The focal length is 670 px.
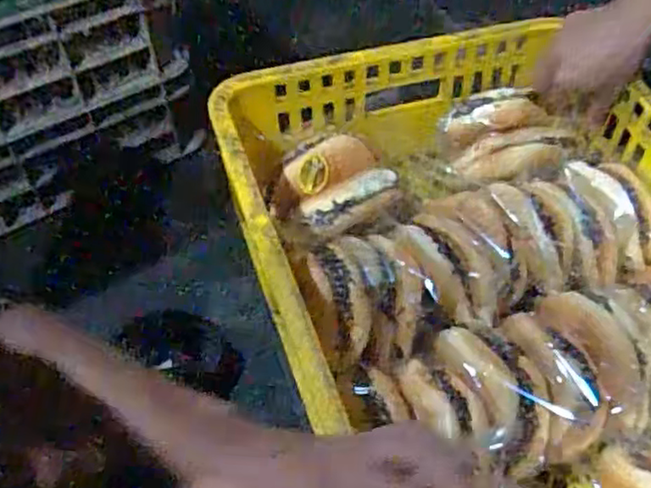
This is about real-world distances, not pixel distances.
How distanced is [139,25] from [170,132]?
0.499 feet

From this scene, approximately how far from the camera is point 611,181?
672mm

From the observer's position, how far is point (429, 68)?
763mm

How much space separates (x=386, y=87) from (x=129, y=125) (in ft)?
1.277

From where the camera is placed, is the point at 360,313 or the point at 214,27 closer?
the point at 360,313

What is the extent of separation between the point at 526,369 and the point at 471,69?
378mm

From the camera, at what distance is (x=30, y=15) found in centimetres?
84.2

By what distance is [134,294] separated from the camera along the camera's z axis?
3.157 feet

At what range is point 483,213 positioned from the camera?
656 mm

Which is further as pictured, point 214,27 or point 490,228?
point 214,27

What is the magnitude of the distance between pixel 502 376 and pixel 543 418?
0.158 ft

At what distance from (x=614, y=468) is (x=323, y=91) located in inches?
18.82

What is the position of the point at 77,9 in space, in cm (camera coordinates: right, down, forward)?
(-28.4, -26.8, 85.0)

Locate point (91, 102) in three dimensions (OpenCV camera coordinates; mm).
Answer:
(-299, -178, 933)

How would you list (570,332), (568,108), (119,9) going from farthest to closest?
1. (119,9)
2. (568,108)
3. (570,332)

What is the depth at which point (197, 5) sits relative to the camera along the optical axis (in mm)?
873

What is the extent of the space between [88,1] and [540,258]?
0.600 meters

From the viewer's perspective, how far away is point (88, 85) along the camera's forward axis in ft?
3.000

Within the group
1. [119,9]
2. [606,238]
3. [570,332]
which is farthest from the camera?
[119,9]

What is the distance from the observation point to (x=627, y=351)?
0.554 m

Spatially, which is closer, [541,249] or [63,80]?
[541,249]

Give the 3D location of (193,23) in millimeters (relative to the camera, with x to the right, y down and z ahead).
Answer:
(-159, -270, 892)

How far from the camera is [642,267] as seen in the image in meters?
0.646
